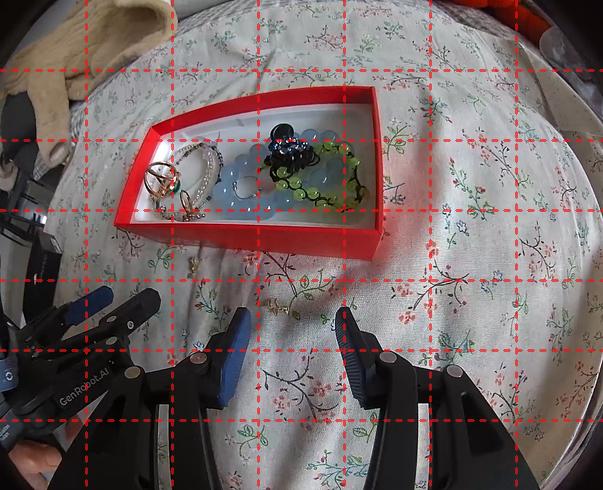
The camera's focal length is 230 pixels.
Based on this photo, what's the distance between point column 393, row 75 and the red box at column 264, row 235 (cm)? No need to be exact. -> Close to 21cm.
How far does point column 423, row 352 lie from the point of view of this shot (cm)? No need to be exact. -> Estimated at 12cm.
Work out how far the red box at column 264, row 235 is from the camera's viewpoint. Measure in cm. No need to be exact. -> That's 11cm.
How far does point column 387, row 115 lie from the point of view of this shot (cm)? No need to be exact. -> Approximately 16cm.
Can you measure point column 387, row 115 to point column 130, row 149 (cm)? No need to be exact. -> 31cm or so.
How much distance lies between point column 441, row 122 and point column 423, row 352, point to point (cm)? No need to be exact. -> Roughly 18cm.
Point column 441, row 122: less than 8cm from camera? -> No.
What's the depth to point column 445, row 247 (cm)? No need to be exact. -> Roughly 13cm from the viewpoint.
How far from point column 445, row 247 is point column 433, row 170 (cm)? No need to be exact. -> I get 6cm.
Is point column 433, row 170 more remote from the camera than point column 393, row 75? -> No.
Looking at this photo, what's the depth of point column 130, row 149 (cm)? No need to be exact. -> About 23cm from the camera.
